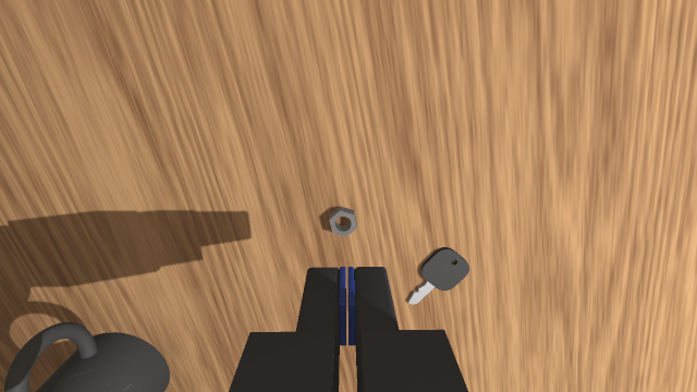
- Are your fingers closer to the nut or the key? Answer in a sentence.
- Closer one's the nut.
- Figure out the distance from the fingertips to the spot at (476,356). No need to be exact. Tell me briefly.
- Around 178 mm to the spot at (476,356).
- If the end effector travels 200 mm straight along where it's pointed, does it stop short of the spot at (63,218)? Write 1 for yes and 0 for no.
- 0
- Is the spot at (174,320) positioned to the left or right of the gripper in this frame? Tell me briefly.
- Left, that's it.
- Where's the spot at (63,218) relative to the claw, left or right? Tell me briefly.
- My answer: left.
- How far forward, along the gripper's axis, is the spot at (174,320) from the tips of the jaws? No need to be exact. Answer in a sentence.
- The spot at (174,320) is 88 mm ahead.
